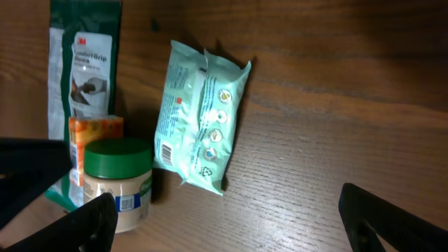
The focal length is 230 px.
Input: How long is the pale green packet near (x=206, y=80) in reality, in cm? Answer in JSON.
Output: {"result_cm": 12.3}
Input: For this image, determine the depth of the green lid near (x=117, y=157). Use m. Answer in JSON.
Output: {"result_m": 0.208}
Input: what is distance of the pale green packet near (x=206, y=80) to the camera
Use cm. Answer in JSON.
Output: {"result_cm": 19.1}
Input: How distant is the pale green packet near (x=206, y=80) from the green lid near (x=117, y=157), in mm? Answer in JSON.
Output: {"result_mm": 108}
